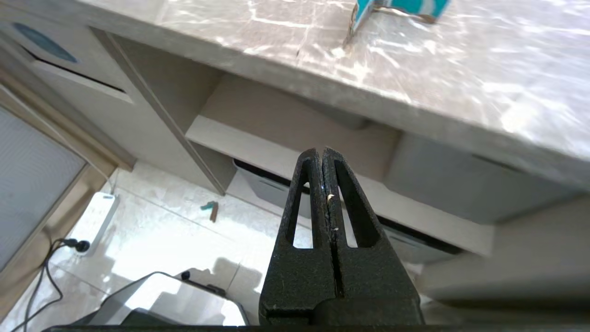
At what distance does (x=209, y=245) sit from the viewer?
1063 millimetres

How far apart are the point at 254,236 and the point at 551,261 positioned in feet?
2.74

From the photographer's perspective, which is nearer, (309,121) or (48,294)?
(309,121)

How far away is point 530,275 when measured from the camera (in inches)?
18.26

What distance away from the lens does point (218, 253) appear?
105.1 centimetres

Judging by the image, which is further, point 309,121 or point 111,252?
point 111,252

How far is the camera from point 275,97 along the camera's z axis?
2.563 feet

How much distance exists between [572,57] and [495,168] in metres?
0.20

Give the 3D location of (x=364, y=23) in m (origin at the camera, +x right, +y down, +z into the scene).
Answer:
(0.066, -0.135, 0.288)

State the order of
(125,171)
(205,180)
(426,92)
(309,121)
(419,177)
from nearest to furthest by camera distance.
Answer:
1. (426,92)
2. (419,177)
3. (309,121)
4. (205,180)
5. (125,171)

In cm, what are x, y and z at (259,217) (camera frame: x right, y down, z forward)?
(-13.4, 19.3, 109.9)

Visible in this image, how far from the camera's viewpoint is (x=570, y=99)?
244mm

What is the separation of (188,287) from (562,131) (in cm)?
79.7

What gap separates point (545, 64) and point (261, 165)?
0.54 meters

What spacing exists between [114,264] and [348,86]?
112.8 centimetres

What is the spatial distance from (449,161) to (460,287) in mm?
388

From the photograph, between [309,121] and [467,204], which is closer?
[467,204]

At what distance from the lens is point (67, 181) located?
41.04 inches

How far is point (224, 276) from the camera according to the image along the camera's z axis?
3.342 ft

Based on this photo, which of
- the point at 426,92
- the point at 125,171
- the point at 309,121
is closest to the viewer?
the point at 426,92

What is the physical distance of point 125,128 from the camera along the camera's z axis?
84.8 cm

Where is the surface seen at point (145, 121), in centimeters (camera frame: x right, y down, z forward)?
(-35.8, -10.1, 71.2)

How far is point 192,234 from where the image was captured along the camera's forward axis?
1.08 meters
